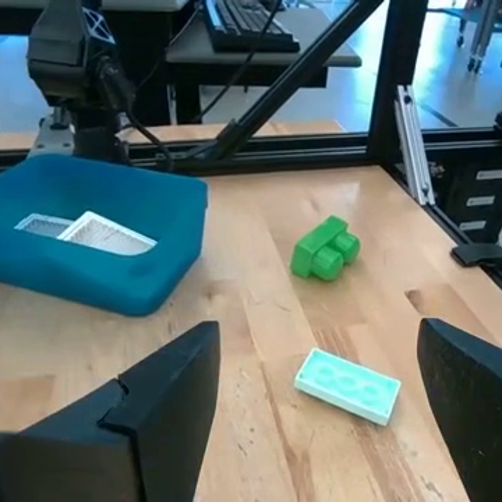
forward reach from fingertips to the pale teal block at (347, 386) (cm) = 15.2
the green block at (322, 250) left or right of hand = right
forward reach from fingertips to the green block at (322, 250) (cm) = 27.6
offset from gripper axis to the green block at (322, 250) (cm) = right 3.1, down 7.5
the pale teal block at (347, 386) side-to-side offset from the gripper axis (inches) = right 1.5
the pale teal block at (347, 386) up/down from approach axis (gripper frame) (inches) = down 5.0
